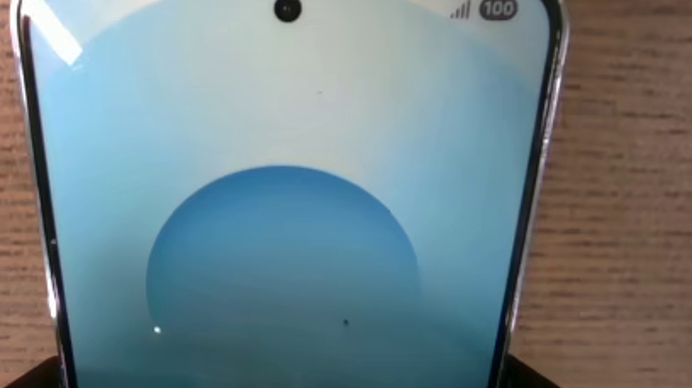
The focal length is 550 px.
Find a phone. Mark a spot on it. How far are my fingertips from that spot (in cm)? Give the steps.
Where the fingertips would meet: pixel (277, 386), depth ≈ 9.5 cm
Phone: pixel (290, 110), depth ≈ 7.1 cm
Forward = object depth − fingertip depth = 7.1 − 9.5 = -2.4 cm
Right of the fingertips ≈ 0.2 cm
Down from the fingertips ≈ -4.4 cm
Straight-line distance = √(forward² + right² + down²) = √((-2.4)² + 0.2² + (-4.4)²) = 5.0 cm
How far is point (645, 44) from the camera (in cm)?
8.1
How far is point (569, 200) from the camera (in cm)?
8.8
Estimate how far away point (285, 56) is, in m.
0.069
